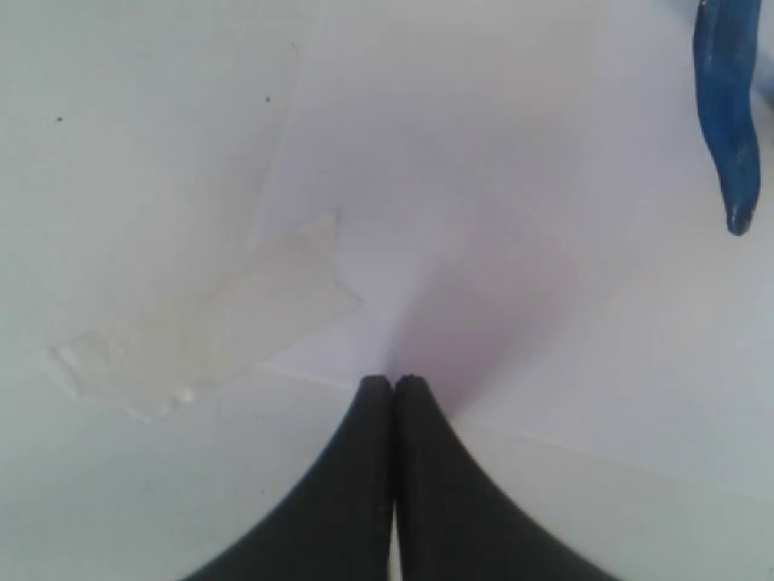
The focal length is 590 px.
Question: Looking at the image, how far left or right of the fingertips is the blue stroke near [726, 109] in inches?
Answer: right 3.4

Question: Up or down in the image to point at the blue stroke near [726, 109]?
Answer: up

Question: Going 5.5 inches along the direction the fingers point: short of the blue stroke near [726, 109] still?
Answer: Nope

